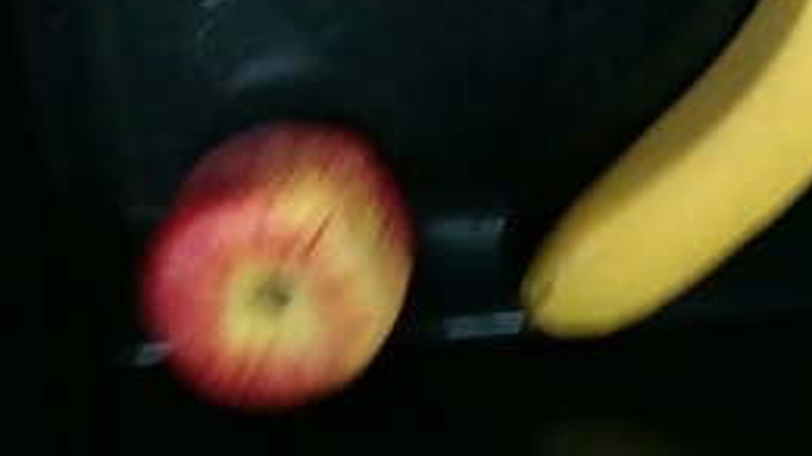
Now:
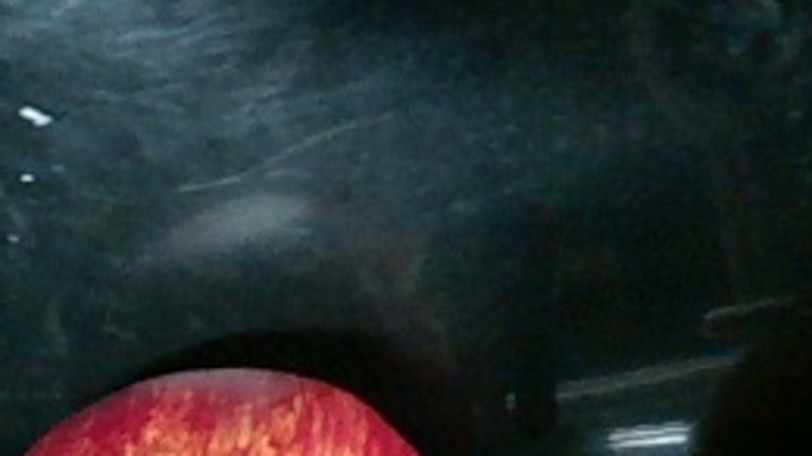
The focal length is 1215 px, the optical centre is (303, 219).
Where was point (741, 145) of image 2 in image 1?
[547, 41]
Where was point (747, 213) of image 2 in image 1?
[548, 74]
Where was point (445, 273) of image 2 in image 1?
[404, 92]
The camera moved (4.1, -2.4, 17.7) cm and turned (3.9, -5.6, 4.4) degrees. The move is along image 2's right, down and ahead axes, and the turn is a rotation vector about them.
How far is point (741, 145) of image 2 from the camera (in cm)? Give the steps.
Same point in image 1: (547, 41)
Lens distortion: small
With the camera's turn undone = (547, 41) rotated by (-3.9, 5.6, -4.4) degrees = (659, 98)
Parallax in x = 659 - 741 = -82 px
Pixels from centre = 659 - 303 = 356 px
Depth = (focal length * move right - pixels from centre * move ahead) / parallax = (1215 * 4.1 - 356 * 17.7) / (-82) = (4981.5 - 6301.2) / (-82) = -1319.7 / (-82) = 16.1 cm
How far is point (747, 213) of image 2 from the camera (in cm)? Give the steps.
Same point in image 1: (548, 74)
Lens distortion: small
With the camera's turn undone = (548, 74) rotated by (-3.9, 5.6, -4.4) degrees = (663, 132)
Parallax in x = 663 - 747 = -84 px
Pixels from centre = 663 - 303 = 360 px
Depth = (focal length * move right - pixels from centre * move ahead) / parallax = (1215 * 4.1 - 360 * 17.7) / (-84) = (4981.5 - 6372) / (-84) = -1390.5 / (-84) = 16.6 cm
